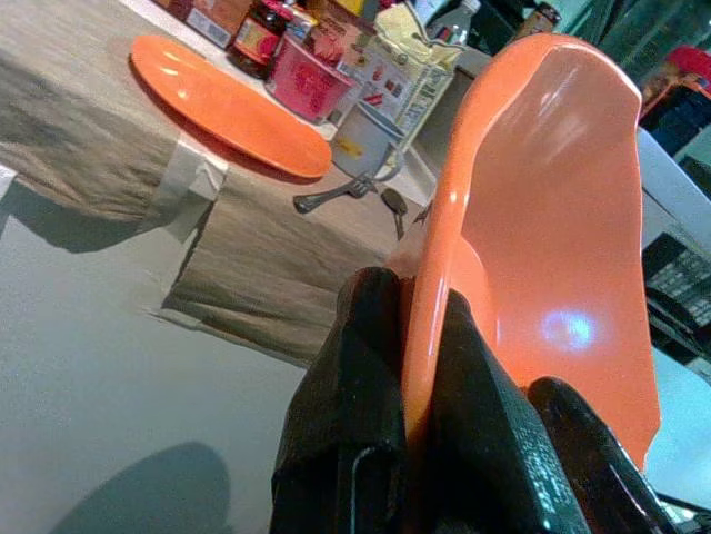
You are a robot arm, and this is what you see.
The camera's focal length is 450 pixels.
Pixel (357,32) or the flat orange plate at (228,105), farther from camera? pixel (357,32)
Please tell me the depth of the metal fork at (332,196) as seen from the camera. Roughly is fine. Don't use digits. forty-eight centimetres
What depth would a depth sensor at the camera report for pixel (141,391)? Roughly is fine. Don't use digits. fifty-four centimetres
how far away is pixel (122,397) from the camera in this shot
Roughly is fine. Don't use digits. fifty-four centimetres
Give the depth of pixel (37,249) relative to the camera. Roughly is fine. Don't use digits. forty-one centimetres
